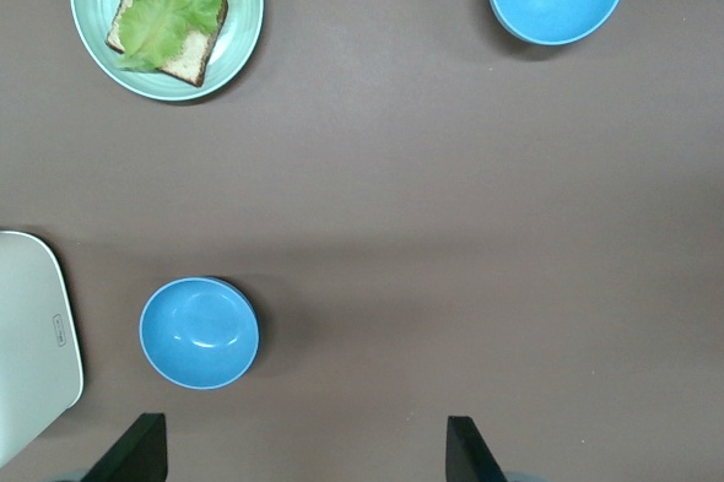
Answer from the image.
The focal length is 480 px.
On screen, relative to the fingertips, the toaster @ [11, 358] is higher.
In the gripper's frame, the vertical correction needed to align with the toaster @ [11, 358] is 7.7 cm down.
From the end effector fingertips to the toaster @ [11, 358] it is 44.4 cm.
